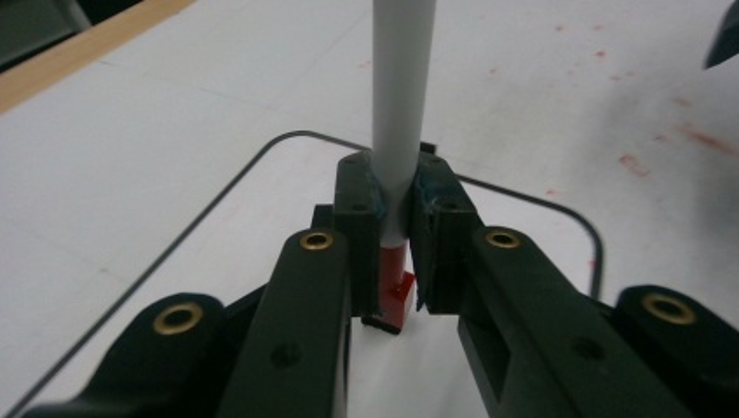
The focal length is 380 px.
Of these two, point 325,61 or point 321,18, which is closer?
point 325,61

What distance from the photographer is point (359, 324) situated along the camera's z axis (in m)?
0.132

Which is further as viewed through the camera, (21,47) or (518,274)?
(21,47)

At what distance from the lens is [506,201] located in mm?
165

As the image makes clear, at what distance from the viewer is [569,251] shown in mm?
148

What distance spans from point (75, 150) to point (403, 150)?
0.207m

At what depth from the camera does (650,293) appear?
64 millimetres

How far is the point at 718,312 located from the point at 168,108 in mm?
282

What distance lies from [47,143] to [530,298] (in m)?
0.263

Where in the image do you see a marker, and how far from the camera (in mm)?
(398, 114), 85 mm

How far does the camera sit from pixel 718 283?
14.0cm

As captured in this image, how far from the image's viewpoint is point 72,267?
0.159 m

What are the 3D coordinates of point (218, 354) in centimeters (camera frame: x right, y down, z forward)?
(-2.4, 2.3, 5.9)

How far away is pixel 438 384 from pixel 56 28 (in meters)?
1.737

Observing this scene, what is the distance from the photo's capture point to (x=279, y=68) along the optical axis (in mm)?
251

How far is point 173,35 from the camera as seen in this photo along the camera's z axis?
28.9 cm

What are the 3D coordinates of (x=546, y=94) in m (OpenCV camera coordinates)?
(0.104, -0.066, 0.218)
